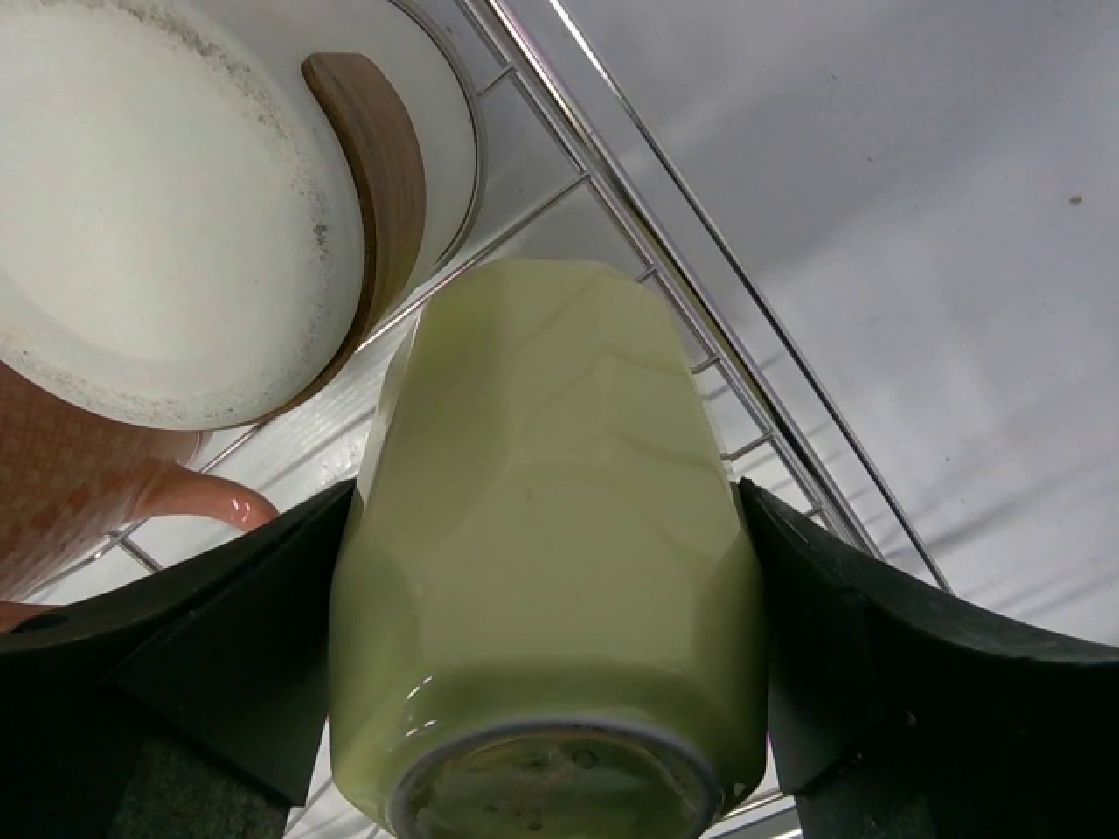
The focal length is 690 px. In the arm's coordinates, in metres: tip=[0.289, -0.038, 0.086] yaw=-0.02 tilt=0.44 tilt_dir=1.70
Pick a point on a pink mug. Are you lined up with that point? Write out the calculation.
Pink mug: pixel (70, 507)
Spot straight below the gripper: (548, 500)
Offset right in the picture ≈ -0.101 m
Offset up in the picture ≈ 0.001 m
Picture right, in the arm's axes = (cos(yaw), sin(yaw)) = (cos(-0.02), sin(-0.02)) = (1.000, -0.020)
Picture up, in the arm's axes = (-sin(yaw), cos(yaw)) = (0.020, 1.000)
Move = offset right * picture right + offset up * picture up = -0.101 * (1.000, -0.020) + 0.001 * (0.020, 1.000) = (-0.101, 0.003) m
New position = tip + move = (0.289, -0.038) + (-0.101, 0.003) = (0.188, -0.035) m
Length of the move = sqrt((-0.101)^2 + 0.003^2) = 0.101 m
Lined up (within 0.02 m)? 0.101 >= 0.02, so no
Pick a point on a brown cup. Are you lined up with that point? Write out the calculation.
Brown cup: pixel (376, 175)
Spot straight below the gripper: (548, 500)
Offset right in the picture ≈ -0.020 m
Offset up in the picture ≈ 0.071 m
Picture right, in the arm's axes = (cos(yaw), sin(yaw)) = (cos(-0.02), sin(-0.02)) = (1.000, -0.020)
Picture up, in the arm's axes = (-sin(yaw), cos(yaw)) = (0.020, 1.000)
Move = offset right * picture right + offset up * picture up = -0.020 * (1.000, -0.020) + 0.071 * (0.020, 1.000) = (-0.019, 0.071) m
New position = tip + move = (0.289, -0.038) + (-0.019, 0.071) = (0.270, 0.033) m
Length of the move = sqrt((-0.019)^2 + 0.071^2) = 0.073 m
Lined up (within 0.02 m)? 0.073 >= 0.02, so no
